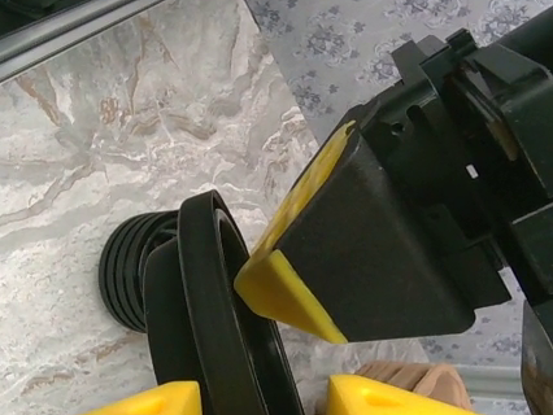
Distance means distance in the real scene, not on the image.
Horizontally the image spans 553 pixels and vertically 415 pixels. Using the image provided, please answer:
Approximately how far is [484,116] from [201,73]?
41.7cm

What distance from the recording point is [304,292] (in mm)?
140

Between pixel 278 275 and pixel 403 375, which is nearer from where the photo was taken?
pixel 278 275

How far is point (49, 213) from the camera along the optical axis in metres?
0.346

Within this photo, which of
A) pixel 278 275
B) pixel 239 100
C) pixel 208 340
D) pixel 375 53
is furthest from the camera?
pixel 375 53

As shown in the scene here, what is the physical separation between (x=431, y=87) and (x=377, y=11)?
0.490m

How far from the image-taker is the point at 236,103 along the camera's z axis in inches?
20.39

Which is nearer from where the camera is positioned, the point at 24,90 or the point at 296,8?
the point at 24,90

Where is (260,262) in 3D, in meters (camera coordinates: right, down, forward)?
(-0.005, 0.015, 0.142)

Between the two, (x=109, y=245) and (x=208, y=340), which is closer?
(x=208, y=340)

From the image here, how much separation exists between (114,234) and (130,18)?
19.4 centimetres

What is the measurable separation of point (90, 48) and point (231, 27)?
18.1 centimetres

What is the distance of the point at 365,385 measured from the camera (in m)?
0.085

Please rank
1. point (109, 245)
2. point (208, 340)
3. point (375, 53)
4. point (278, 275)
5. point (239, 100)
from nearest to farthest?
point (208, 340) → point (278, 275) → point (109, 245) → point (239, 100) → point (375, 53)

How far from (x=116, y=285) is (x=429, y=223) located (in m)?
0.261

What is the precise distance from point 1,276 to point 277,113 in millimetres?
343

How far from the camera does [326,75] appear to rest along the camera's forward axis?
643mm

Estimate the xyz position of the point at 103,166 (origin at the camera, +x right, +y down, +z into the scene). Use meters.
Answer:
(-0.133, -0.031, 0.385)

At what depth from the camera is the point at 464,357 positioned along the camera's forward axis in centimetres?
82.5

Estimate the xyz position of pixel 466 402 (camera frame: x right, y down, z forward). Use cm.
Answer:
(18.6, 19.2, 50.0)

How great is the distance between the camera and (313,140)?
0.616 meters

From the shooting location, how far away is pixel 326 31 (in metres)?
0.607

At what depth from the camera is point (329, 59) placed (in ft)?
2.055
